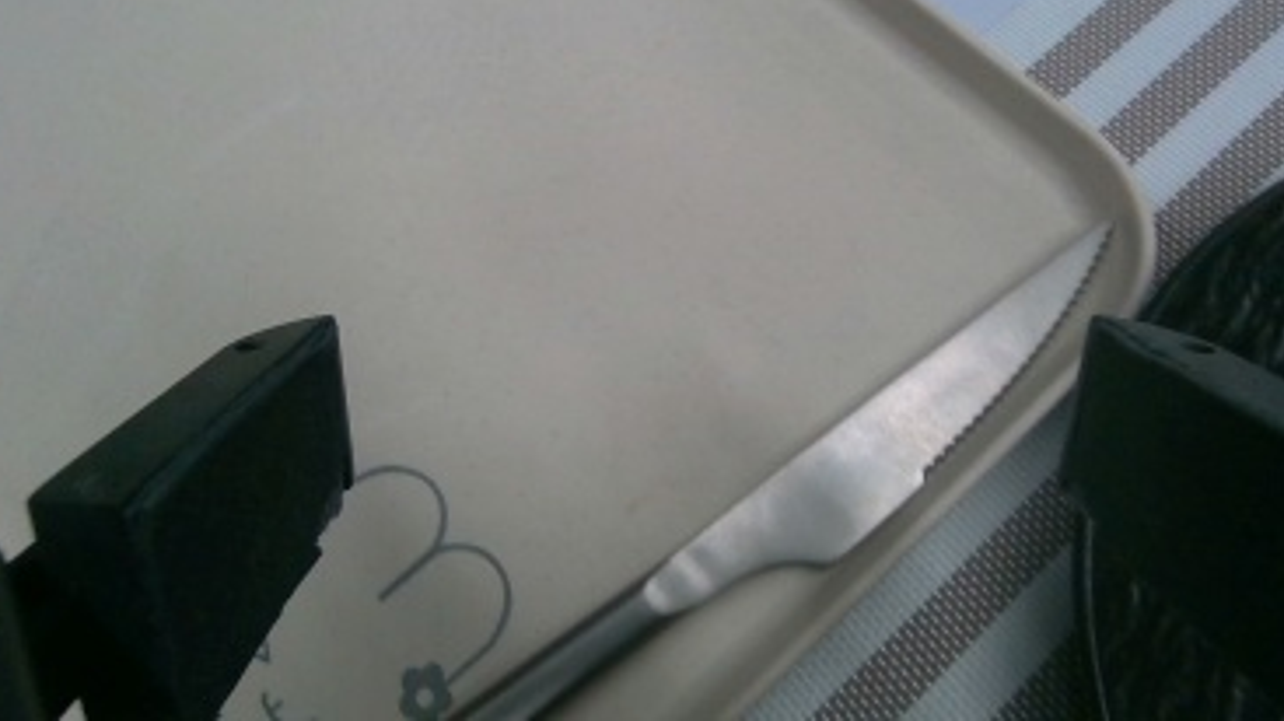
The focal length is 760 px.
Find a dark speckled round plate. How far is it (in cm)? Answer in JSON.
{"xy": [1268, 292], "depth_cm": 14.9}
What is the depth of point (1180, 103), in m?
0.184
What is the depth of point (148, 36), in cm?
21.2
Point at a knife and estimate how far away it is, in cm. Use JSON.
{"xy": [809, 512], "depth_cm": 15.7}
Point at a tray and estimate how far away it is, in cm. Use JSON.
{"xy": [547, 124], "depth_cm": 19.3}
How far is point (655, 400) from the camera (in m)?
0.169
